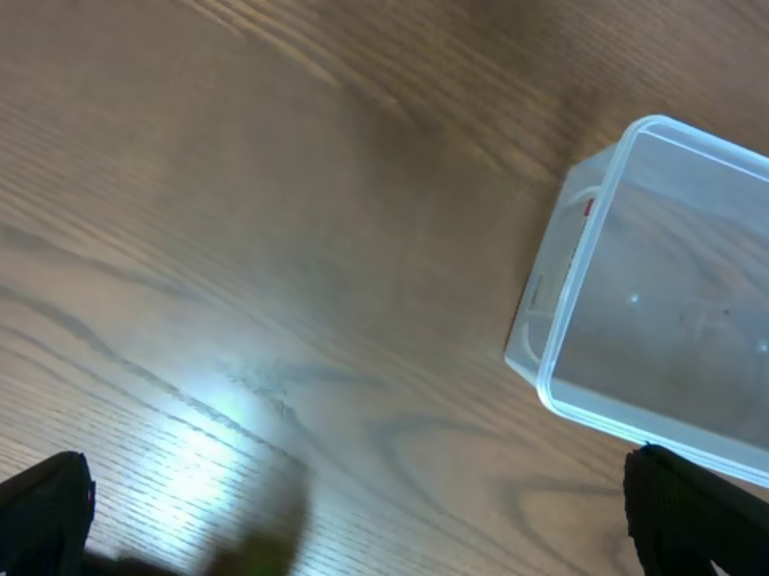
[INFO] the container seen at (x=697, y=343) lateral side vs the fingertips: right
